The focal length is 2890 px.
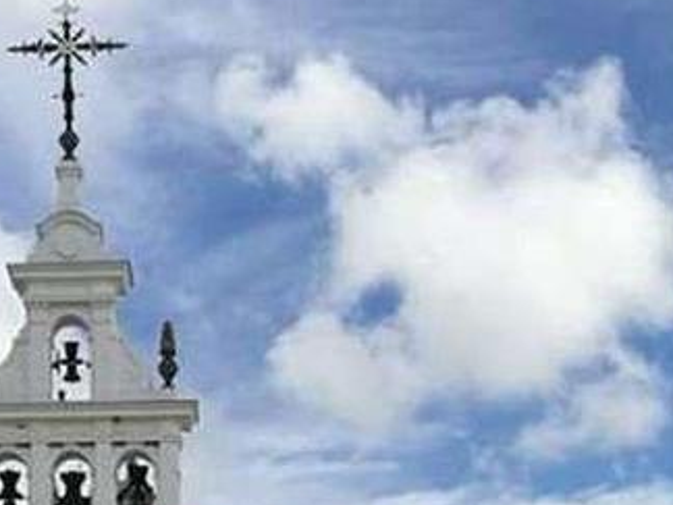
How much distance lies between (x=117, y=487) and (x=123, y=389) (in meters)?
1.16

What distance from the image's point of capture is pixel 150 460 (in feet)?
110

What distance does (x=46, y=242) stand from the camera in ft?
115

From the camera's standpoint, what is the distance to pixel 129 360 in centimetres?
3439

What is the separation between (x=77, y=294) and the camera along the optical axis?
34697 millimetres

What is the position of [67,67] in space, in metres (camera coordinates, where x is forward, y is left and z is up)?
(34.87, 3.26, 2.24)

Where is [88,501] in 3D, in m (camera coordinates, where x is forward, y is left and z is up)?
(34.15, 2.94, -2.96)

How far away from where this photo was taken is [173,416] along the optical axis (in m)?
33.5

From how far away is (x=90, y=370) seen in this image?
34394mm

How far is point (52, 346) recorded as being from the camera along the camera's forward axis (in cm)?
3474

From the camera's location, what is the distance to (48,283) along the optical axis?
3462 cm

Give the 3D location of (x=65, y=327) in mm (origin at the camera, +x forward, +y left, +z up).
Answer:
(34907, 3287, -908)

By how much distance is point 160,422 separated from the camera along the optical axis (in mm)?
33535
